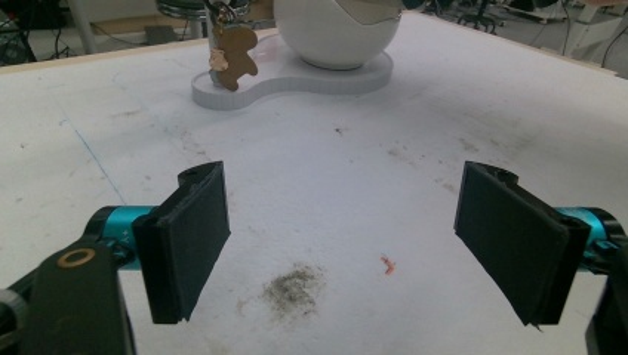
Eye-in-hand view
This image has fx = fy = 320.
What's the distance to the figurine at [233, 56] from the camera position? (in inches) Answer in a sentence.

Along the camera's viewing axis, the figurine at [233, 56] is 10.6 inches out.

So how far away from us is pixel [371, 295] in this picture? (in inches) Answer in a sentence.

Looking through the camera, pixel [371, 295] is about 6.5 inches away.

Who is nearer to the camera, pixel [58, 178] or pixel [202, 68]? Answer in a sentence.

Between pixel [58, 178] and pixel [202, 68], the one that comes first in depth is pixel [58, 178].

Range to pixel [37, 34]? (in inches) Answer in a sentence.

The picture puts pixel [37, 34] at a depth of 74.6 inches.

